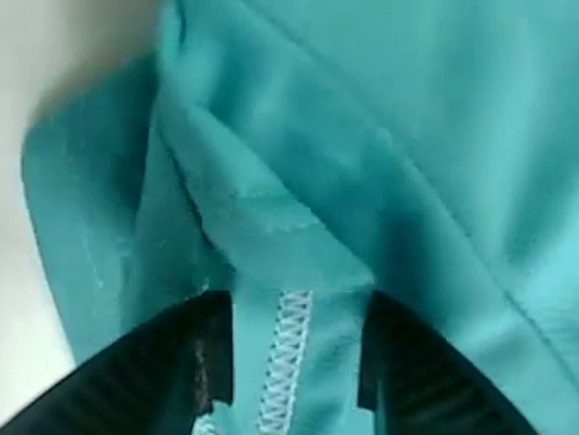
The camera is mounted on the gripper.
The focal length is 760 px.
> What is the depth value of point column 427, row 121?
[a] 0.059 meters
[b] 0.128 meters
[b] 0.128 meters
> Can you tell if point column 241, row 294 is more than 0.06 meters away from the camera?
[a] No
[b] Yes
[b] Yes
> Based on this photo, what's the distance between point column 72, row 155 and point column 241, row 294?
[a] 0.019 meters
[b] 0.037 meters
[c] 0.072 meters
[b] 0.037 meters
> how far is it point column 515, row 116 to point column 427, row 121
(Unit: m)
0.015 meters.
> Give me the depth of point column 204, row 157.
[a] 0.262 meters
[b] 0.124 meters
[b] 0.124 meters
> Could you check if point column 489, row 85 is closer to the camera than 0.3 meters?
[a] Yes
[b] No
[a] Yes
